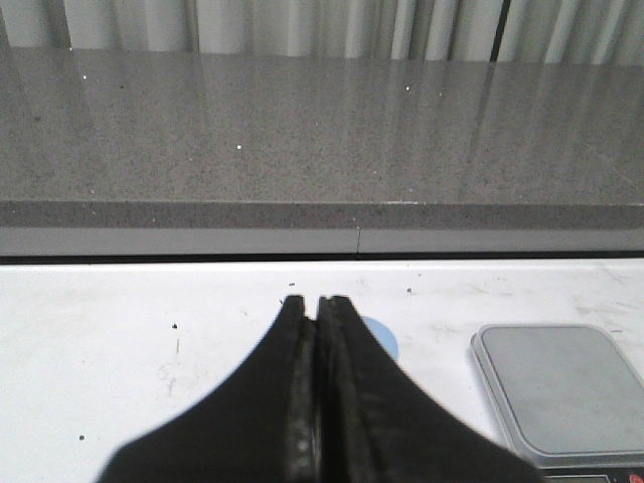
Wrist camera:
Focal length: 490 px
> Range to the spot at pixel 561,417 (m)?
0.432 meters
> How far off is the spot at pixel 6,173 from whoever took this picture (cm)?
62.1 centimeters
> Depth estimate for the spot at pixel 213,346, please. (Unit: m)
0.528 meters
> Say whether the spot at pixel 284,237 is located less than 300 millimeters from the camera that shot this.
no
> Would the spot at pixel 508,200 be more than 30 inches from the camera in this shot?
no
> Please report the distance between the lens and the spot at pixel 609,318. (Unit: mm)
589 millimeters
